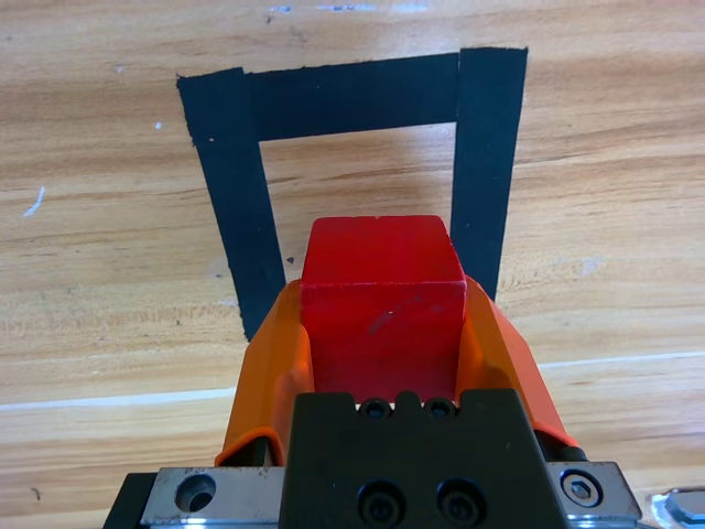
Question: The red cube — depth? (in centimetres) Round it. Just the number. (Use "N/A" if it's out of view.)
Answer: 11

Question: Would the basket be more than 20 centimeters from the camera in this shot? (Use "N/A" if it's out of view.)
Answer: N/A

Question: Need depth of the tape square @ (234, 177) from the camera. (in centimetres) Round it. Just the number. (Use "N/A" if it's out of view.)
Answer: 14

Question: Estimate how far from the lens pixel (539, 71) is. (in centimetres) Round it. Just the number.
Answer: 13

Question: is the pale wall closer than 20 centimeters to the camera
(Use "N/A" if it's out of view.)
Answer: N/A

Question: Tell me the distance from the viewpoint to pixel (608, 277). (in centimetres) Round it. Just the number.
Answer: 17

